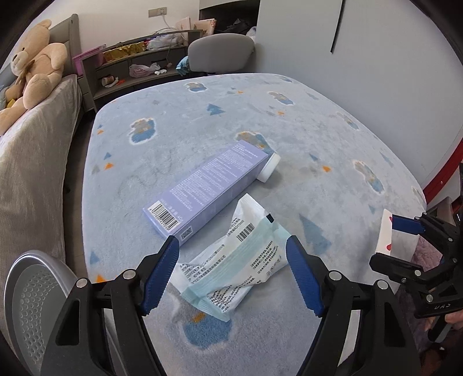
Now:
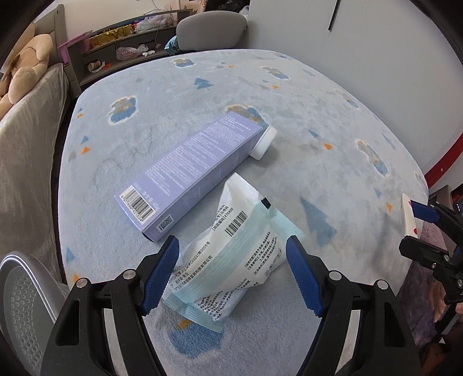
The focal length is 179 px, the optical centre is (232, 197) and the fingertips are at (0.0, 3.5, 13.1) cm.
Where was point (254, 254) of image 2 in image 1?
[258, 257]
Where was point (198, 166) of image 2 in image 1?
[214, 187]
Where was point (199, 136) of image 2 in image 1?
[215, 161]
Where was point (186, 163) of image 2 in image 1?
[204, 184]
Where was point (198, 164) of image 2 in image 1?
[215, 186]
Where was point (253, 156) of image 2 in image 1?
[260, 179]
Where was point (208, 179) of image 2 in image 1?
[223, 198]
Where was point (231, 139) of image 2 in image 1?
[241, 165]
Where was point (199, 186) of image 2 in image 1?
[215, 204]
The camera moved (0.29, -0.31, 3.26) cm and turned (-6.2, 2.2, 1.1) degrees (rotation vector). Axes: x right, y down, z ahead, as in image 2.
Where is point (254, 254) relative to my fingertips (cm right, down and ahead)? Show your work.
Same point in image 1: (258, 257)
Lens distortion: too large to triangulate
Depth by eye ≈ 11.2 cm
Right of the camera = (x - centre x) * depth / focal length = (254 - 232) * 11.2 / 179 = 1.4 cm
Down from the camera = (y - centre y) * depth / focal length = (254 - 197) * 11.2 / 179 = 3.6 cm
Offset = (right, down, depth) - fingertips = (1.4, 3.6, 11.2) - (0.0, 3.5, 13.1) = (1.4, 0.1, -1.9) cm
Would the fingertips close on that exact spot? yes
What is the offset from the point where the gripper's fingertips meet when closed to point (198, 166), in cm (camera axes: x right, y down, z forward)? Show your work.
Same point in image 1: (214, 187)
Lens distortion: small
With the camera's turn undone = (214, 187) rotated by (6.2, -2.2, -1.1) degrees = (206, 168)
Parallax in x = 206 - 198 = 8 px, too small to triangulate
Depth by eye ≈ 14.0 cm
Right of the camera ≈ -2.8 cm
Down from the camera ≈ -2.5 cm
Offset = (right, down, depth) - fingertips = (-2.8, -2.5, 14.0) - (0.0, 3.5, 13.1) = (-2.8, -6.0, 0.9) cm
Would the fingertips close on that exact spot? no
